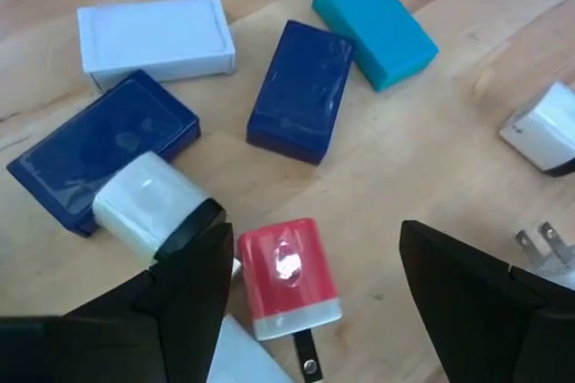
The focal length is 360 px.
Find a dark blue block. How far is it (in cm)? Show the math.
Pixel: (104, 148)
Endpoints: (42, 206), (167, 92)
Apparent size = sqrt((167 - 42)**2 + (206 - 92)**2) = 169 px
Real size ~ 6.1 cm
Distance = focal length * real size / apparent size = 360 * 6.1 / 169 = 13.0 cm
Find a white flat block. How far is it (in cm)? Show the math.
Pixel: (155, 38)
Endpoints: (80, 50), (229, 31)
Apparent size = sqrt((229 - 80)**2 + (50 - 31)**2) = 150 px
Real size ~ 6.2 cm
Distance = focal length * real size / apparent size = 360 * 6.2 / 150 = 14.9 cm
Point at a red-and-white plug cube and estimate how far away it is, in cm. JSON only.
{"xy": [288, 274], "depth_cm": 12.0}
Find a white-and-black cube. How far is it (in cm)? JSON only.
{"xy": [151, 209], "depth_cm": 11.6}
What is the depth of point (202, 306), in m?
0.080
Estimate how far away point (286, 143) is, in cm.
15.1
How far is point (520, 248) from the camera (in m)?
0.163
